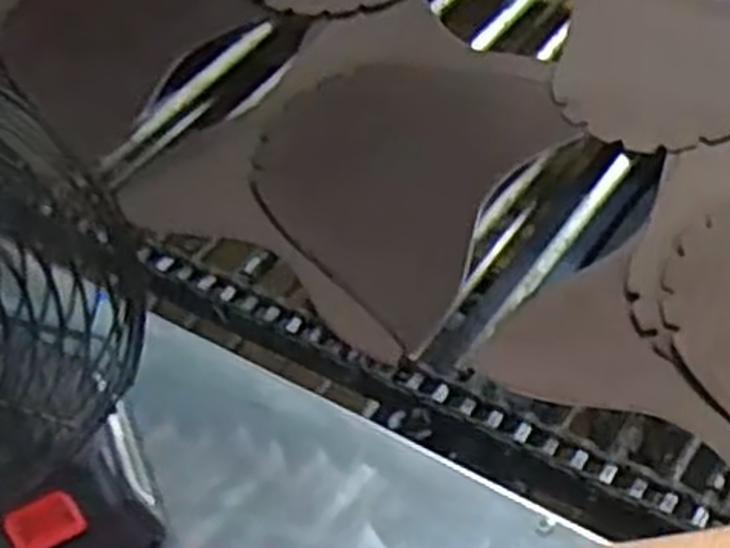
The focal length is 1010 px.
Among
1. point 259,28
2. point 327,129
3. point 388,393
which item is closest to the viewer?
point 388,393

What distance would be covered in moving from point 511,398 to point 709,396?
116 millimetres

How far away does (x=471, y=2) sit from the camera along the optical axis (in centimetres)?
84.1

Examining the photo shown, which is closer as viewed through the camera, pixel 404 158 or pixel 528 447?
pixel 528 447

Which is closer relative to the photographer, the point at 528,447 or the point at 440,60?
the point at 528,447

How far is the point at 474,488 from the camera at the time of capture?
1.746 feet

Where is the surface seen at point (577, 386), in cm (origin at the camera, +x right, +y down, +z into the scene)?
(12.2, 6.5, 57.8)

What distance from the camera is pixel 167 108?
2.731 feet

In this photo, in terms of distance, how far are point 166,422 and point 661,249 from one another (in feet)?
1.009

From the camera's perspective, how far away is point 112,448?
1.792 ft

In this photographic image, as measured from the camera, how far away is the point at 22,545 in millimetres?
528

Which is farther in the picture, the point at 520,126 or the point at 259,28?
the point at 259,28

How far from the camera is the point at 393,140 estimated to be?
0.728 m

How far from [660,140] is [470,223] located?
0.147 meters

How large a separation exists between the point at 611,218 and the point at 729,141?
0.331 feet

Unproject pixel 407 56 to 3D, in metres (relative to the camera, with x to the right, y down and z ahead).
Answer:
(0.036, -0.167, 0.808)

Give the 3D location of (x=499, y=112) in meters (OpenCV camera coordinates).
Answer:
(0.097, -0.116, 0.732)

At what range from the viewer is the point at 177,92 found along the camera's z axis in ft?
2.754

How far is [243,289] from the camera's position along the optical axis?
0.696 m

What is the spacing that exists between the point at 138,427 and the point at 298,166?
21.9 centimetres

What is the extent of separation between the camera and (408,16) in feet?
2.766

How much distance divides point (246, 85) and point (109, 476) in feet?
1.261

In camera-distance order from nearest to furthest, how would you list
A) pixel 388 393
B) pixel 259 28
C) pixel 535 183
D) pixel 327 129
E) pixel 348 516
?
pixel 348 516 < pixel 388 393 < pixel 535 183 < pixel 327 129 < pixel 259 28
